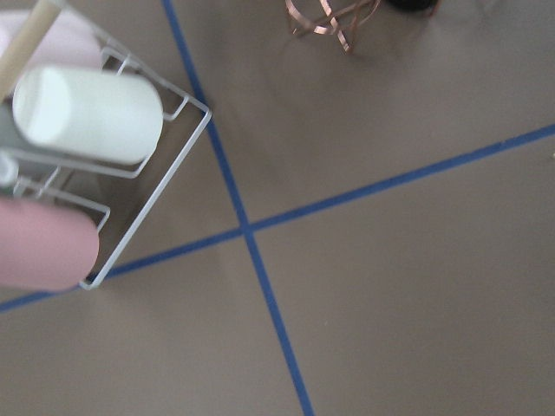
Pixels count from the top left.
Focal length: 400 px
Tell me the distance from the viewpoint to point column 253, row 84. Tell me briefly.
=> Point column 253, row 84 sits about 418 mm away.
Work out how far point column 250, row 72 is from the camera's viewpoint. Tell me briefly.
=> Looks like 419 mm.
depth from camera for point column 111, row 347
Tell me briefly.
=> About 423 mm from the camera.
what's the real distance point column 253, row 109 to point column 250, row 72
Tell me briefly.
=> roughly 39 mm
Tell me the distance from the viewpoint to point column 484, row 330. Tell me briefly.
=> Point column 484, row 330 sits about 387 mm away.
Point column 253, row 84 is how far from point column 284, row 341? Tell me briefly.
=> Roughly 264 mm.
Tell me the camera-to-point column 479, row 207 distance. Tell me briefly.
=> It's about 392 mm away.
